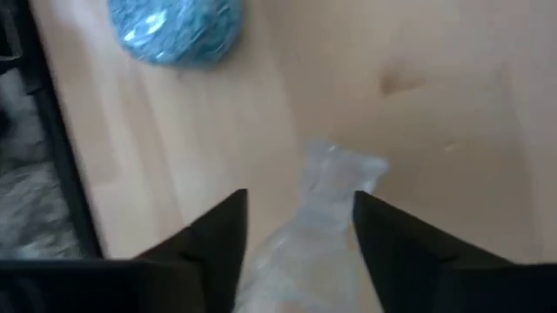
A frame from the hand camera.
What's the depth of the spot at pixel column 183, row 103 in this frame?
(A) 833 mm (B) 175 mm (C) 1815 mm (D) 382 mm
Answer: (B)
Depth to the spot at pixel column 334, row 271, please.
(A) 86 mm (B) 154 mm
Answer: (B)
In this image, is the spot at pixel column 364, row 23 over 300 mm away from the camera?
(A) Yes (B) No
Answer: (B)
